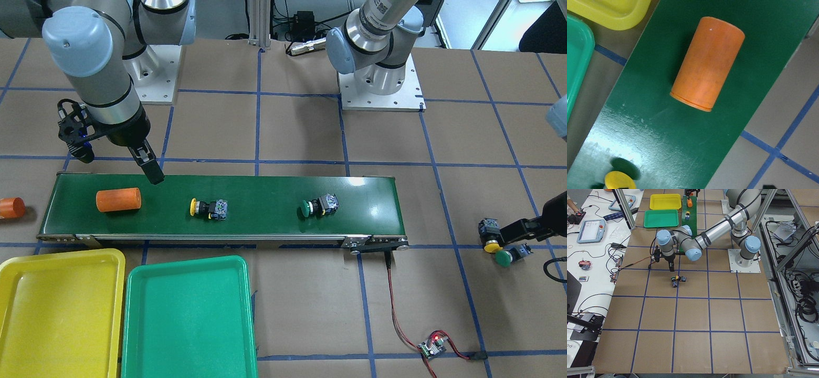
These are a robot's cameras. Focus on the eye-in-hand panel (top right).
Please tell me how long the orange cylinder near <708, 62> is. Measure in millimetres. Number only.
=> 82
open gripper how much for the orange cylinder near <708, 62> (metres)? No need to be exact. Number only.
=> 0.05
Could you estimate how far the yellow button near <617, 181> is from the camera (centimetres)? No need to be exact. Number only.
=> 25
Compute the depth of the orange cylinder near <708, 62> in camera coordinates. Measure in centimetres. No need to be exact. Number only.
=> 20
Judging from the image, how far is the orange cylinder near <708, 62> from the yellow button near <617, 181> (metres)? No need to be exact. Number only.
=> 0.17
